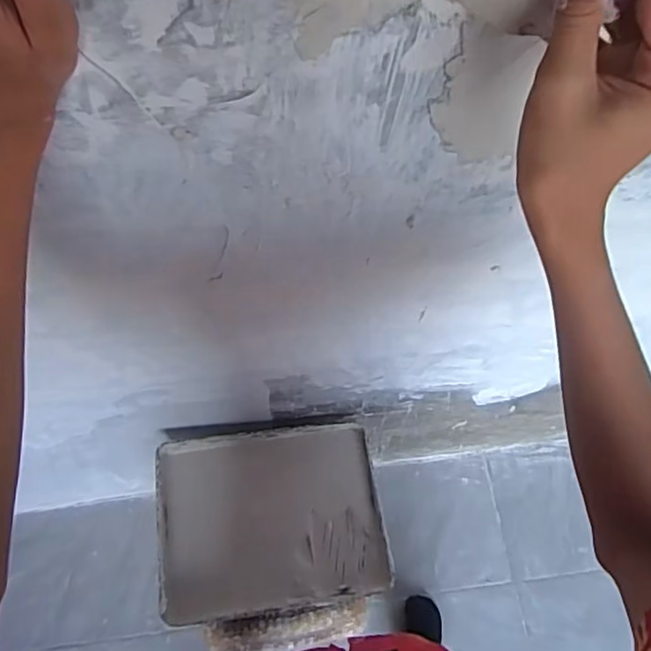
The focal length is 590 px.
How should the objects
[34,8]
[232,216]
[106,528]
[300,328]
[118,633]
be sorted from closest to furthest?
[34,8] → [232,216] → [300,328] → [118,633] → [106,528]

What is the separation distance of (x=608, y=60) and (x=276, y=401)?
71.4cm

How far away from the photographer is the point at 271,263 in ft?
1.751

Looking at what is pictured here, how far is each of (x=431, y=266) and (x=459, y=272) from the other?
0.116ft

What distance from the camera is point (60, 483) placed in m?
1.360

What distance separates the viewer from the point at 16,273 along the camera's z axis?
1.021 feet

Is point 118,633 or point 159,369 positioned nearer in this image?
point 159,369

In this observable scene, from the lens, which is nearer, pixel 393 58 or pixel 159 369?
pixel 393 58

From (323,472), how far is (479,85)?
2.448 ft

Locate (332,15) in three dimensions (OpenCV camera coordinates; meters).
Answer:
(0.004, -0.164, 0.311)

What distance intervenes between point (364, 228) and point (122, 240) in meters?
0.199

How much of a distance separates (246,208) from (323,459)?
62.9 centimetres

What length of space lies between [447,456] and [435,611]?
0.355 metres

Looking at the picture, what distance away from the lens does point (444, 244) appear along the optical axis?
0.537 metres

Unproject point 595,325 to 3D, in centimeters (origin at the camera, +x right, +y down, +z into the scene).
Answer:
(14.6, 0.0, 31.9)

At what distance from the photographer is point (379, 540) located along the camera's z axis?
94.5cm

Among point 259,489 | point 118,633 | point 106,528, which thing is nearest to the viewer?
point 259,489

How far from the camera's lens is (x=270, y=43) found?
1.057 ft

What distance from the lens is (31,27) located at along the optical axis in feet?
0.831

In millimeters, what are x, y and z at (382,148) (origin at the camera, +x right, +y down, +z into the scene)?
(39, -123, 408)

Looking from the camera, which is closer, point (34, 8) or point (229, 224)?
point (34, 8)

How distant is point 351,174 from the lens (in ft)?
1.407

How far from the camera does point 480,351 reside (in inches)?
32.58
